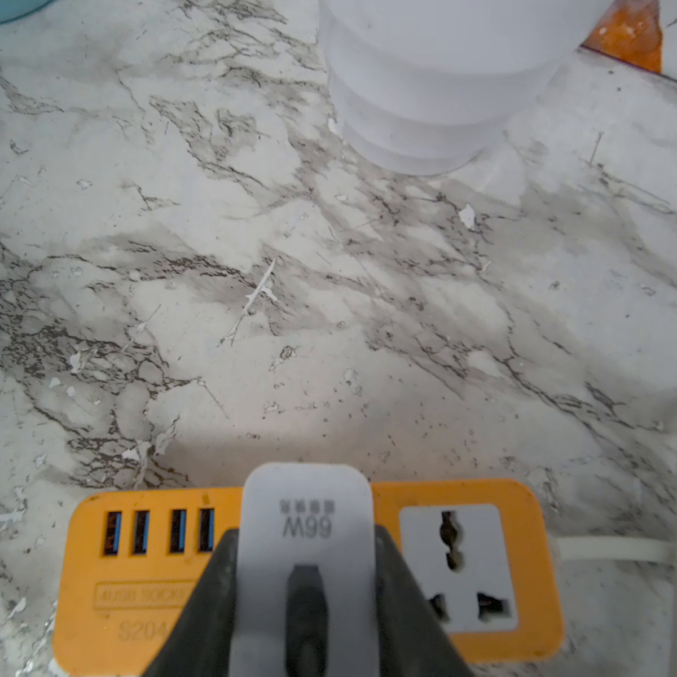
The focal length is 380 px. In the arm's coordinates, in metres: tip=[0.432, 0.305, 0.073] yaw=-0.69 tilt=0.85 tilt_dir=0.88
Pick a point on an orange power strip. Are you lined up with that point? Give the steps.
Orange power strip: pixel (143, 539)
Going straight down, the gripper lands at: (296, 552)
Error right in the image ≈ -0.052 m
Error up in the image ≈ -0.001 m
Image right, in the arm's axes = (cos(yaw), sin(yaw)) = (cos(-0.69), sin(-0.69)) = (0.771, -0.637)
Image up, in the arm's axes = (-sin(yaw), cos(yaw)) = (0.637, 0.771)
Move = error right · image right + error up · image up = -0.052 · (0.771, -0.637) + (-0.001) · (0.637, 0.771) = (-0.041, 0.032) m
Goal = tip + move = (0.432, 0.305) + (-0.041, 0.032) = (0.391, 0.337) m
Distance to move = √((-0.041)² + 0.032²) = 0.052 m
Lined up (within 0.02 m)? 0.052 ≥ 0.02, so no
